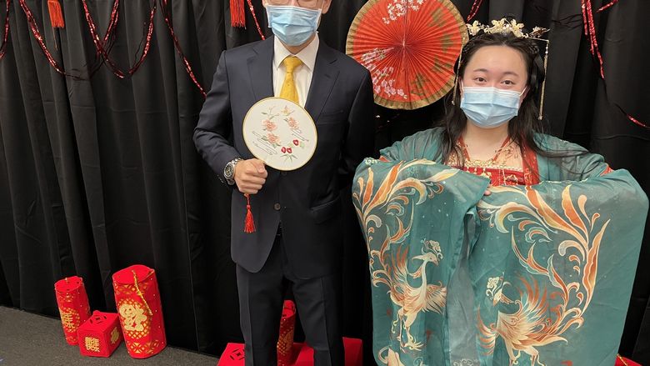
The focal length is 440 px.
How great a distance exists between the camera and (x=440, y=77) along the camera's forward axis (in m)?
1.41

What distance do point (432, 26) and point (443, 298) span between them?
2.68 ft

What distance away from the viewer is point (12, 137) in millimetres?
2215

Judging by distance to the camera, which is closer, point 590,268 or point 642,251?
point 590,268

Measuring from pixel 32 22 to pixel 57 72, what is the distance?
24cm

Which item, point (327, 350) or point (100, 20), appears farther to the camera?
point (100, 20)

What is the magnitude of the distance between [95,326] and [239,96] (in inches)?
58.8

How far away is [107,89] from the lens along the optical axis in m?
2.03

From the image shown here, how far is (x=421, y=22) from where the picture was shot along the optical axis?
1382 millimetres

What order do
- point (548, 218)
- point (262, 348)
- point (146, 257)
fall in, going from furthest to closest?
1. point (146, 257)
2. point (262, 348)
3. point (548, 218)

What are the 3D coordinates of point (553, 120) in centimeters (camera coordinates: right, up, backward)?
(76, 21, -149)

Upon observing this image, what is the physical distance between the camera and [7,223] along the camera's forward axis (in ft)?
8.02

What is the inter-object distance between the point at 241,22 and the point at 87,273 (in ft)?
5.02

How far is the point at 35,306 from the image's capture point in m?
2.48

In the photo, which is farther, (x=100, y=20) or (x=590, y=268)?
(x=100, y=20)

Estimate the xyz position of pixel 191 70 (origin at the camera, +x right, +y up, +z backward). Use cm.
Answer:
(-54, 46, -180)

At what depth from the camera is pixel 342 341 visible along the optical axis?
1646 millimetres

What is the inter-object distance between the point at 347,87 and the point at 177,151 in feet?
3.14

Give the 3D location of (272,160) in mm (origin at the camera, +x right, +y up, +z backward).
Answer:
(-142, 60, -1195)

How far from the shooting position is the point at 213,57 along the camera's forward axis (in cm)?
178

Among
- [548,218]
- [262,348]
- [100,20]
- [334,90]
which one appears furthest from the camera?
[100,20]

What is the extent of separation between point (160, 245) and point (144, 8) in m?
1.05

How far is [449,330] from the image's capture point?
117cm
